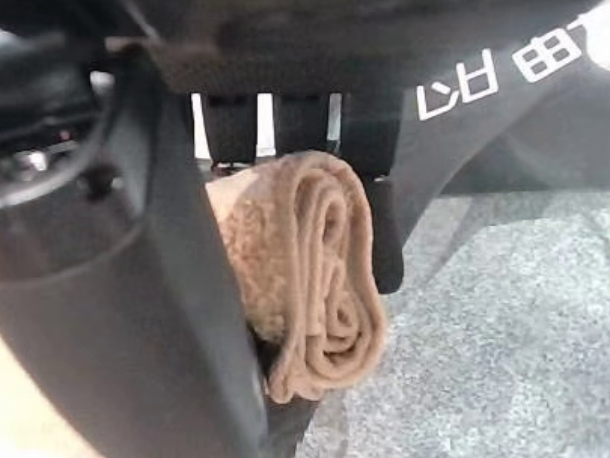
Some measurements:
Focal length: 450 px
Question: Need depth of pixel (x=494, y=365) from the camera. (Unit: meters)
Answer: 0.447 m.

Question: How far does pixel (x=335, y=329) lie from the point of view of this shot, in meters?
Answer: 0.095 m.

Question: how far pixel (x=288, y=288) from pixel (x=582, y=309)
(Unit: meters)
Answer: 0.420 m.

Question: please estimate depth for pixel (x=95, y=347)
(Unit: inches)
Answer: 2.4 in.

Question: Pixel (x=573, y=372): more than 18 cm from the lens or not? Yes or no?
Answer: Yes.

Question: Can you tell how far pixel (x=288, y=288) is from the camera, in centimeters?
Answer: 8.5 cm.

